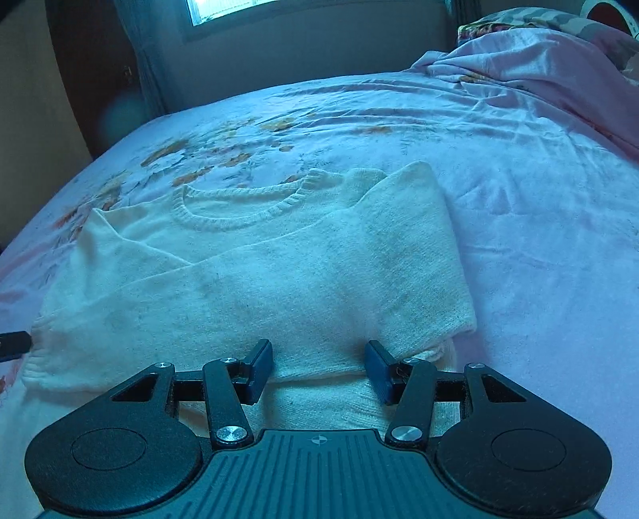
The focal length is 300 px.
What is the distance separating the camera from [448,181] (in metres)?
0.26

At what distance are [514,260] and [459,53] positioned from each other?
791 millimetres

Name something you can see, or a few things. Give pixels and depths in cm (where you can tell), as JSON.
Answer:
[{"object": "window", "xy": [224, 8]}, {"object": "sweater", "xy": [279, 272], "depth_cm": 20.7}]

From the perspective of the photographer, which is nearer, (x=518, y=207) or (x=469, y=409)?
(x=469, y=409)

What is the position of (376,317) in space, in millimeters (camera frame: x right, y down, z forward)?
(31, 23, 162)

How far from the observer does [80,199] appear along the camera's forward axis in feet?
1.66

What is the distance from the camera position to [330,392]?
5.57 inches

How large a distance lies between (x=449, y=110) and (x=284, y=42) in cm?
148.8

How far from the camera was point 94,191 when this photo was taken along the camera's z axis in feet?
1.71

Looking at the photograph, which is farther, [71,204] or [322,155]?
[71,204]

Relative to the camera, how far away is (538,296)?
15.5cm

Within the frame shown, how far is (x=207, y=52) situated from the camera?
1391mm

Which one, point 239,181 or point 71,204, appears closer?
point 239,181

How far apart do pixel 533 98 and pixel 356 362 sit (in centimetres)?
63.1

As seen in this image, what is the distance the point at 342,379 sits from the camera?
0.14m

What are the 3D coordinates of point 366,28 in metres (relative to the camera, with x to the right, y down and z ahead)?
(0.267, -1.402, 1.243)

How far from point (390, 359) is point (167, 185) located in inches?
15.71

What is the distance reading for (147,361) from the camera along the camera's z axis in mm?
161
